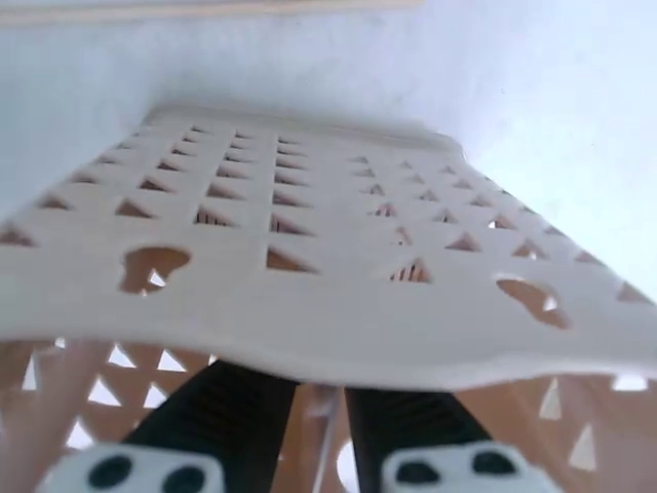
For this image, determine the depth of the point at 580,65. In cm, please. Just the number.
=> 20.5
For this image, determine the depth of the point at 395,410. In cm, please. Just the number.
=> 9.1
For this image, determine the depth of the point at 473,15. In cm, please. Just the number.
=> 19.2
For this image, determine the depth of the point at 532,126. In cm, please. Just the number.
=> 21.3
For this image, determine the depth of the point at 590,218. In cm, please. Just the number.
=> 23.5
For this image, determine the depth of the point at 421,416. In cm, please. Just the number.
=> 8.9
